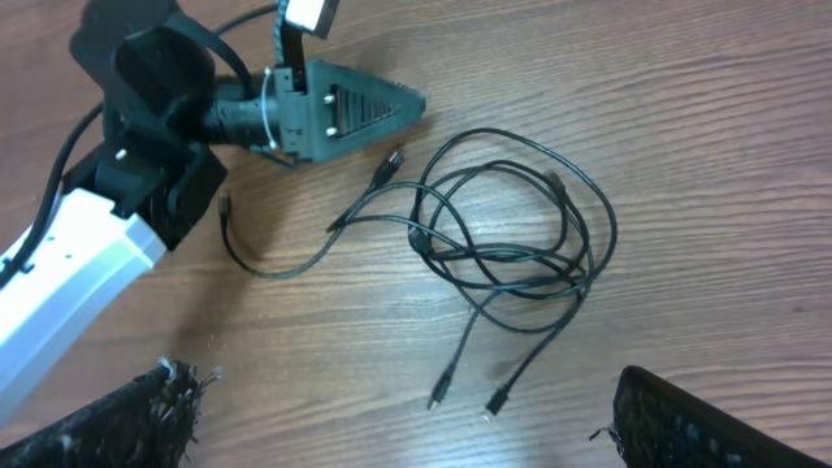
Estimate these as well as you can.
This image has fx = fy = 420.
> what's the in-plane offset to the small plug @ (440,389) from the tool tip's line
Right by 26 mm, down by 249 mm
